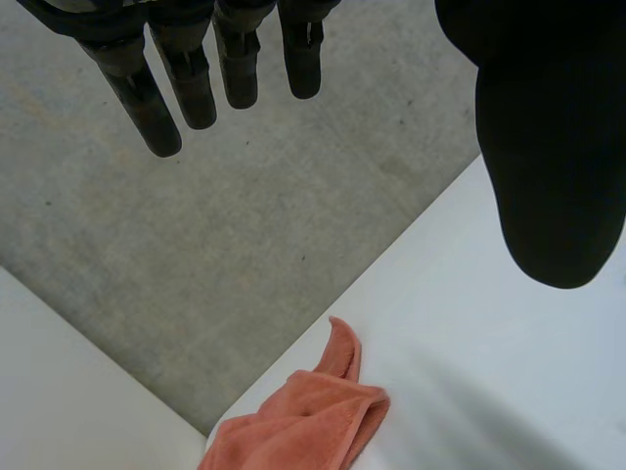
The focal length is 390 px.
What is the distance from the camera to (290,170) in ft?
2.261

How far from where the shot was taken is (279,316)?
2.332 ft

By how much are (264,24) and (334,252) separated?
1.367 ft

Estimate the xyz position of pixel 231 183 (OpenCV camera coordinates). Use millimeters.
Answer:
(-145, -96, 674)

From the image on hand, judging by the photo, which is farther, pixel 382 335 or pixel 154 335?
pixel 154 335

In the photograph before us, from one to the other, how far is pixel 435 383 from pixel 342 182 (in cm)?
43.2

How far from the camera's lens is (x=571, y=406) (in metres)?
0.244

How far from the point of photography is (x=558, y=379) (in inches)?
10.45

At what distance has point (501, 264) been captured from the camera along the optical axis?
16.23 inches

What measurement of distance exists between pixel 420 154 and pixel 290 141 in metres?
0.248

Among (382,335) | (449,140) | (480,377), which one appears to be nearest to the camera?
(480,377)

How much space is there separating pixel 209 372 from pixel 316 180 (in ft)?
1.314

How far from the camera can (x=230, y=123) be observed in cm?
66.4

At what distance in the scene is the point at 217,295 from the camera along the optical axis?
2.257 feet

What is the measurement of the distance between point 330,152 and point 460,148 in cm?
25.8

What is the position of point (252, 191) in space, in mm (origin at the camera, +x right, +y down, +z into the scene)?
(-108, -83, 681)

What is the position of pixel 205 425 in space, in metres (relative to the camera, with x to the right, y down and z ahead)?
(-0.199, 0.345, 0.703)

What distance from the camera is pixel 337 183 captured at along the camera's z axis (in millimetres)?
706

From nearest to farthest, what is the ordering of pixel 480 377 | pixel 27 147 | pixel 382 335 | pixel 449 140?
pixel 480 377, pixel 382 335, pixel 27 147, pixel 449 140

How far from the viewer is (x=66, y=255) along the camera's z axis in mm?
639

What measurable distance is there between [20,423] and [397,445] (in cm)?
43.2

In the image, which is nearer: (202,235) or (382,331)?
(382,331)
